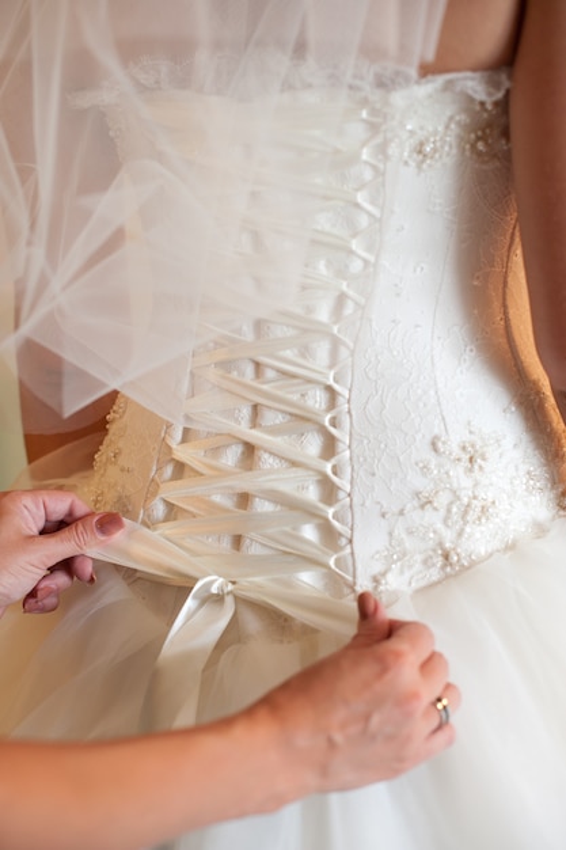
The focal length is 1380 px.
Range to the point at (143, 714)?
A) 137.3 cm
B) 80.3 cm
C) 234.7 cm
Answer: B
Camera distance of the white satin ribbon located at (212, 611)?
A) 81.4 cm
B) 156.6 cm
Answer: A
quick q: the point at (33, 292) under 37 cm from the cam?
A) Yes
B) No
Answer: B
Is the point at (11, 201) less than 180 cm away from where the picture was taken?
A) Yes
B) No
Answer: A
